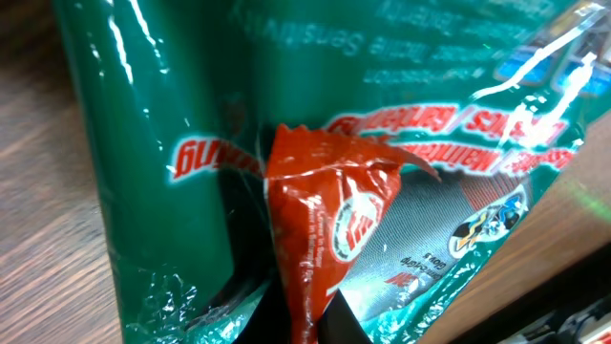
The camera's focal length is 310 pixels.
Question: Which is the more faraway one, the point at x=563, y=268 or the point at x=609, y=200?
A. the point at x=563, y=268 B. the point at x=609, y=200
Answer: A.

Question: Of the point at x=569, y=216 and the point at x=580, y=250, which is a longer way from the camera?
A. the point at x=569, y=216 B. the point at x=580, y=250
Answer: B.

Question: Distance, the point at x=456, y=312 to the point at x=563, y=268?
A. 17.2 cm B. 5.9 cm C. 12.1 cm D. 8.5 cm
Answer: C.

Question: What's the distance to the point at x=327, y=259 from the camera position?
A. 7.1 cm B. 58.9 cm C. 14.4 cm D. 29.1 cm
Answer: A.

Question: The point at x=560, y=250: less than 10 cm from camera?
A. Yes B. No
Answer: B.

